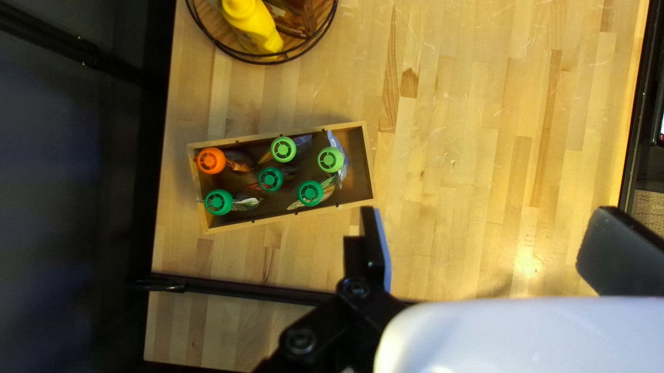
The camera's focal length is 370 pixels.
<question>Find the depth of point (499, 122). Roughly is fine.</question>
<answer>Approximately 0.61 m.</answer>
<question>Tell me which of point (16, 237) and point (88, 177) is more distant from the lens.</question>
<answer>Farther: point (88, 177)</answer>
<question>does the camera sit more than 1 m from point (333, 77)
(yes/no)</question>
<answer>No</answer>
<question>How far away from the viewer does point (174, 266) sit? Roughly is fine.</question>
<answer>It's roughly 0.62 m from the lens.</answer>
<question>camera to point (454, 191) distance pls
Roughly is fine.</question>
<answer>Approximately 0.62 m.</answer>
